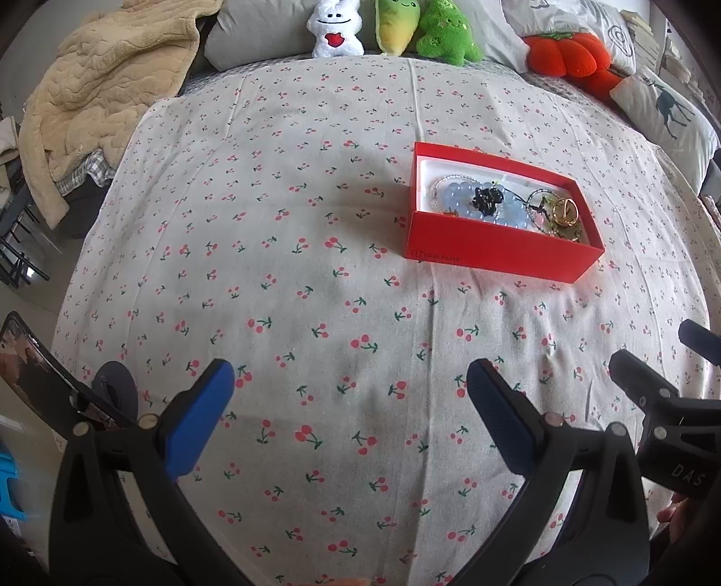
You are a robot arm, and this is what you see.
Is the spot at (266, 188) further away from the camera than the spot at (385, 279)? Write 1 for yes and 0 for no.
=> 1
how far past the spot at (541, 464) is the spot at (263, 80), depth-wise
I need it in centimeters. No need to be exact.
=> 33cm
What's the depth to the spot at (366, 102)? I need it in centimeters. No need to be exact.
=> 35cm
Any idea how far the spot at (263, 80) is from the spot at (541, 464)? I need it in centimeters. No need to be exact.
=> 55cm
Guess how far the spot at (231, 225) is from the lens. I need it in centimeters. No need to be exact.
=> 25cm
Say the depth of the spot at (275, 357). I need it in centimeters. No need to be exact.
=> 19cm
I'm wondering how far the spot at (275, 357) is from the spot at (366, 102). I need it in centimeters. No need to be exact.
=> 36cm
